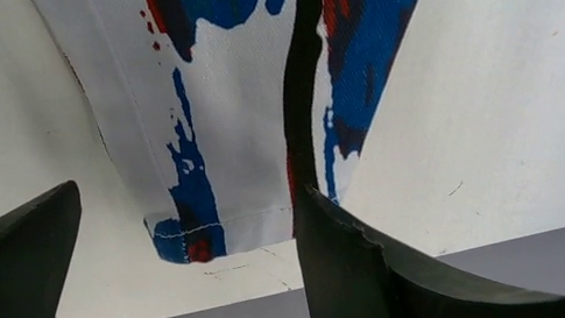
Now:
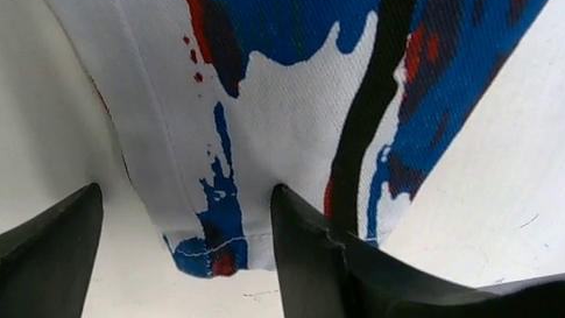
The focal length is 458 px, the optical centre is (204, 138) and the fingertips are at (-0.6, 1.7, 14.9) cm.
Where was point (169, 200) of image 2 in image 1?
[145, 178]
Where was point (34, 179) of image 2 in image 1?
[6, 157]
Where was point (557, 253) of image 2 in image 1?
[490, 221]
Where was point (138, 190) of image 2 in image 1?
[115, 163]
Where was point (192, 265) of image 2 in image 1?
[169, 248]
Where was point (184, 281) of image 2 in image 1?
[163, 266]
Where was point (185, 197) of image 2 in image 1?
[158, 171]
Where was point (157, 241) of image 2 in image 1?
[137, 223]
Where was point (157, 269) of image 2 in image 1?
[137, 250]
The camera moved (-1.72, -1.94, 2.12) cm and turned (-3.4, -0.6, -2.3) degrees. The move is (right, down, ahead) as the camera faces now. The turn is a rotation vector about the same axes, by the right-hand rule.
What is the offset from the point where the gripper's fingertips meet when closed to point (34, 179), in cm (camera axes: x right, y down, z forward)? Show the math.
Same point in image 1: (6, 157)
Lens distortion: small
Corrected for the turn = (6, 157) rotated by (3.4, 0.6, 2.3) degrees = (12, 122)
Shift in y = 122 - 179 = -57 px
Pixels from centre = 122 - 138 = -16 px
Depth = (focal length × move down - pixels from centre × move ahead) / shift = (458 × (-1.94) - (-16) × 2.12) / (-57) = (-888.52 - (-33.92)) / (-57) = -854.6 / (-57) = 15.0 cm
Right of the camera = (x - centre x) × depth / focal length = (34 - 204) × 15.0 / 458 = -5.6 cm
Down from the camera = (y - centre y) × depth / focal length = (179 - 138) × 15.0 / 458 = 1.3 cm
From the fingertips = (right, down, depth) - fingertips = (-5.6, 1.3, 15.0) - (-0.6, 1.7, 14.9) = (-5.0, -0.4, 0.1) cm
Would closing now pinch that exact spot? maybe
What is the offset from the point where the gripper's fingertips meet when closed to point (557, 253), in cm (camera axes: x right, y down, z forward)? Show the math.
Same point in image 1: (490, 221)
Lens distortion: small
Corrected for the turn = (490, 221) rotated by (3.4, 0.6, 2.3) degrees = (491, 205)
Shift in x = 491 - 557 = -66 px
Pixels from centre = 491 - 204 = 287 px
Depth = (focal length × move right - pixels from centre × move ahead) / shift = (458 × (-1.72) - 287 × 2.12) / (-66) = (-787.76 - 608.44) / (-66) = -1396.2 / (-66) = 21.2 cm
Right of the camera ≈ 16.6 cm
Down from the camera ≈ 5.4 cm
From the fingertips = (right, down, depth) - fingertips = (16.6, 5.4, 21.2) - (-0.6, 1.7, 14.9) = (17.2, 3.7, 6.3) cm
Would closing now pinch that exact spot? no
